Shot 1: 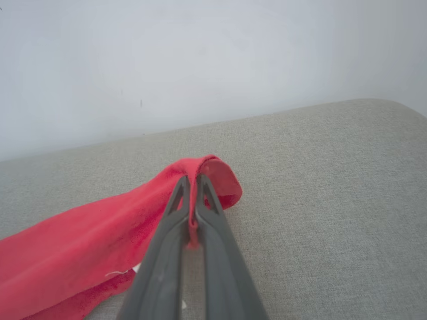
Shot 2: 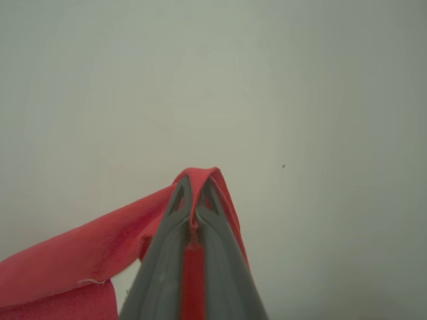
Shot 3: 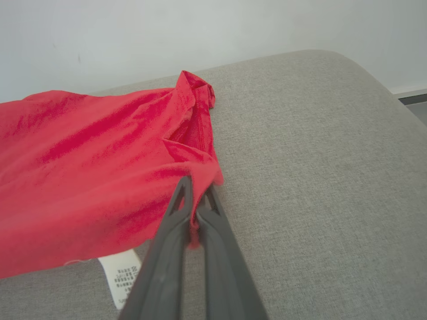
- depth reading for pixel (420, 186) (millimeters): 214
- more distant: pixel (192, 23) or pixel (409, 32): pixel (409, 32)
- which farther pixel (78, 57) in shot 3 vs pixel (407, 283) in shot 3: pixel (78, 57) in shot 3
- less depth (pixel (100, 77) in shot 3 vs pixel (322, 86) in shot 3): pixel (322, 86) in shot 3
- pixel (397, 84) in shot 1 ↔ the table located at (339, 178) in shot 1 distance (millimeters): 421
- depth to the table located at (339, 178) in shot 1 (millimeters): 259
